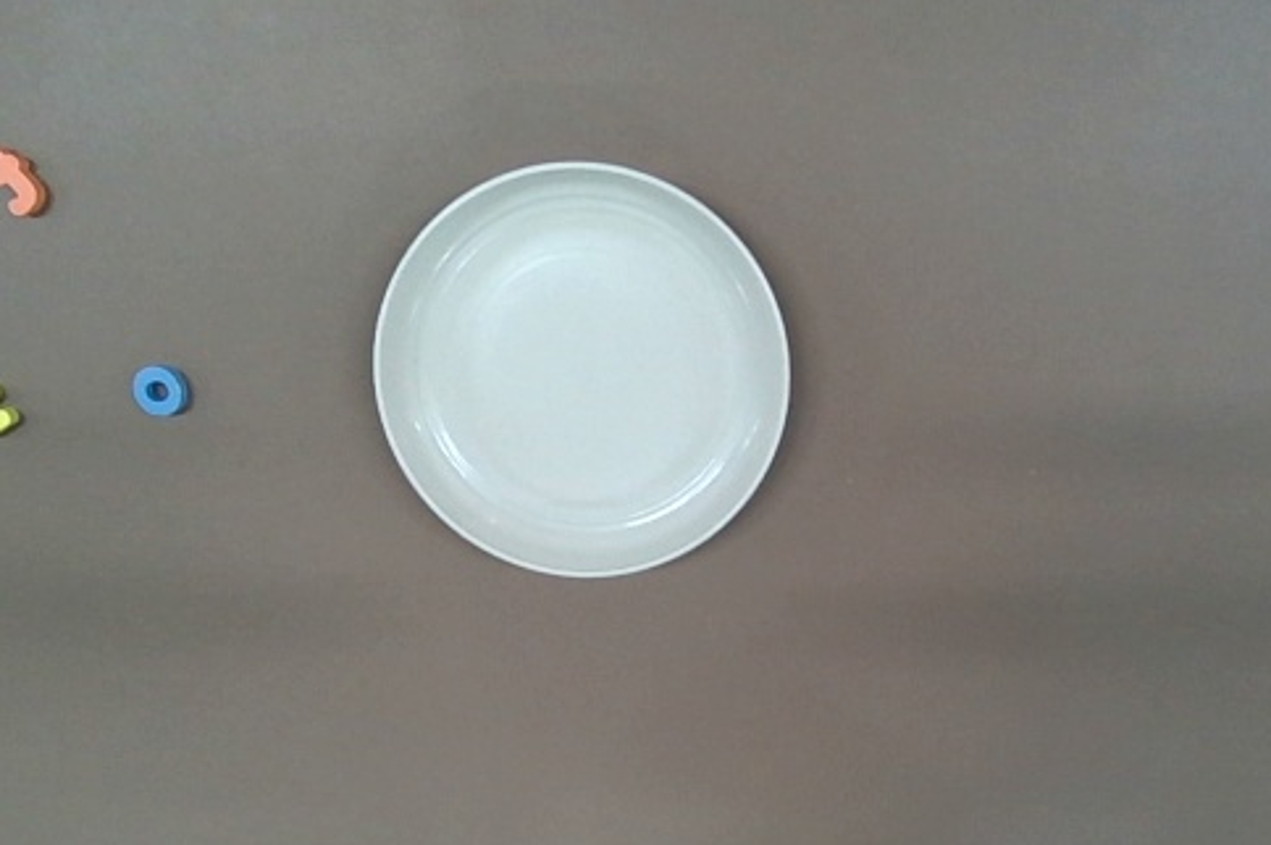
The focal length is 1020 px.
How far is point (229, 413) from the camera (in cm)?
52.0
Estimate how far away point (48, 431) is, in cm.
52.6
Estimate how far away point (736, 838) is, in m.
0.596
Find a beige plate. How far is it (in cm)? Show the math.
Location: (584, 366)
Edges: (374, 370), (789, 370)
Size in pixels = 789 - 374 = 415 px
Actual size ~ 19.8 cm
Depth = focal length * actual size / size in pixels = 1020 * 19.8 / 415 = 48.7 cm
